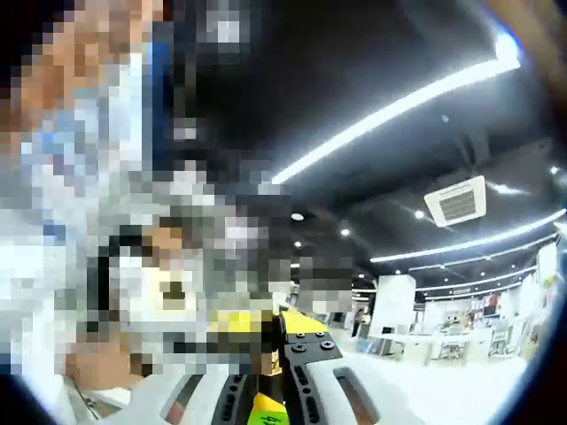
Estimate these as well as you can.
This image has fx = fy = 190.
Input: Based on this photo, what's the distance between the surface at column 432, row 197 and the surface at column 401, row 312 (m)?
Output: 4.62 m.
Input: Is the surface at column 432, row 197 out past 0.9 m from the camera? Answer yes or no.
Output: Yes.
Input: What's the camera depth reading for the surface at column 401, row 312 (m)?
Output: 4.45 m.
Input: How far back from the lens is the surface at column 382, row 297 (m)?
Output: 5.25 m.
